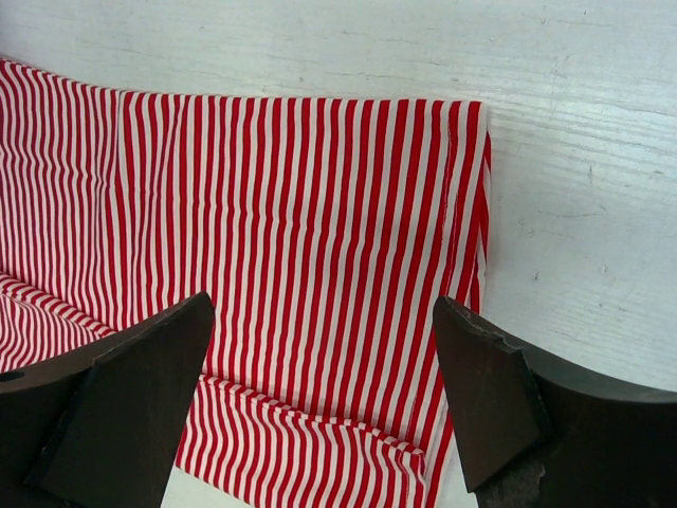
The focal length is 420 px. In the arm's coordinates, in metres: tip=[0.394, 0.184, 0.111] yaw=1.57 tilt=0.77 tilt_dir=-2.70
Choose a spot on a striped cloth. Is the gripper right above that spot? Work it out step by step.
Striped cloth: at (323, 217)
Going straight down, the gripper lands at: (391, 259)
Error right in the picture ≈ -0.043 m
Error up in the picture ≈ 0.022 m
Picture right, in the arm's axes = (cos(yaw), sin(yaw)) = (cos(1.57), sin(1.57)) = (0.001, 1.000)
Picture up, in the arm's axes = (-sin(yaw), cos(yaw)) = (-1.000, 0.001)
Move = error right * picture right + error up * picture up = -0.043 * (0.001, 1.000) + 0.022 * (-1.000, 0.001) = (-0.022, -0.043) m
New position = tip + move = (0.394, 0.184) + (-0.022, -0.043) = (0.372, 0.141) m
Distance to move = sqrt((-0.022)^2 + (-0.043)^2) = 0.048 m
Lined up (within 0.02 m)? 0.048 >= 0.02, so no
